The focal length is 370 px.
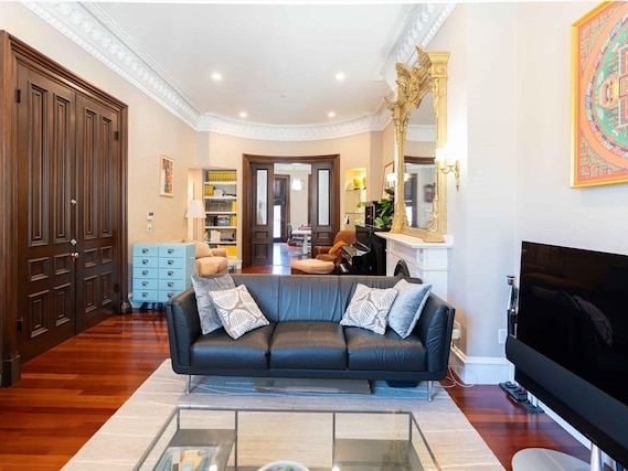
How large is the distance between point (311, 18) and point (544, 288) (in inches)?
132

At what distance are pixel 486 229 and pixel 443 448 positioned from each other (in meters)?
1.62

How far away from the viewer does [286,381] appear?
9.48 feet

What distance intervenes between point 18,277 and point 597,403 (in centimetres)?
387

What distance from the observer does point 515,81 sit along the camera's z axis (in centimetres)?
291

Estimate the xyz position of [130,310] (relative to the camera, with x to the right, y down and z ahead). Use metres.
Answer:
(-2.43, 0.99, 4.90)

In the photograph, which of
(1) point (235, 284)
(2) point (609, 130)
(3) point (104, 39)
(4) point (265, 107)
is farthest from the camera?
(4) point (265, 107)

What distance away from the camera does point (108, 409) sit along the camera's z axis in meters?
2.48

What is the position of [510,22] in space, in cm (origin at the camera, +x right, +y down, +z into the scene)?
(151, -164, 291)

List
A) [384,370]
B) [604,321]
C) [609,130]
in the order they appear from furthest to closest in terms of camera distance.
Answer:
1. [384,370]
2. [609,130]
3. [604,321]

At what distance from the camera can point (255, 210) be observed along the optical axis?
8487 millimetres

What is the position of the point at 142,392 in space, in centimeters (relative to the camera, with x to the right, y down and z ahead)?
(-126, 116, 273)

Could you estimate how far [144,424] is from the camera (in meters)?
2.31

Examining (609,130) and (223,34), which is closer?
(609,130)

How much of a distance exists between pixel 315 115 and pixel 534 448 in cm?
645

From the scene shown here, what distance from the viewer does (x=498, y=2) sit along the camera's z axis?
291 cm

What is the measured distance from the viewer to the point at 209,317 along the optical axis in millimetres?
2846

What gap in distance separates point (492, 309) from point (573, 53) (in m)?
1.82

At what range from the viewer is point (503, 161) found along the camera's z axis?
2941mm

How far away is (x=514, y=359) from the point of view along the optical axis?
213 centimetres

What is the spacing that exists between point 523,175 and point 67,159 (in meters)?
4.12

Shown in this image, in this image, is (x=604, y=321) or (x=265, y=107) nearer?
(x=604, y=321)

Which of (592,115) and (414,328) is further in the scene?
(414,328)
